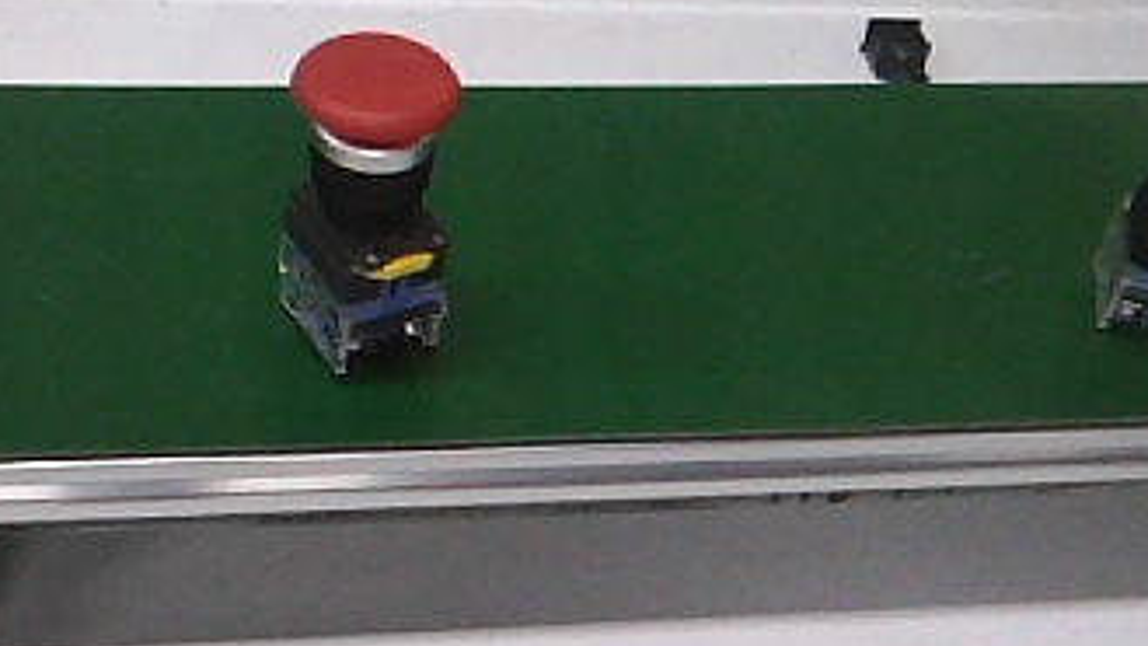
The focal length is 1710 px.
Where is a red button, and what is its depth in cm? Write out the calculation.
Location: (375, 89)
Edges: (294, 90), (458, 90)
Apparent size = 458 − 294 = 164 px
True size ≈ 3.7 cm
Distance = focal length × true size / apparent size = 1710 × 3.7 / 164 = 38.6 cm
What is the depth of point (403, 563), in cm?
47.2
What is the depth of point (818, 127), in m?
0.513
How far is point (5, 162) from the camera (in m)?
0.469
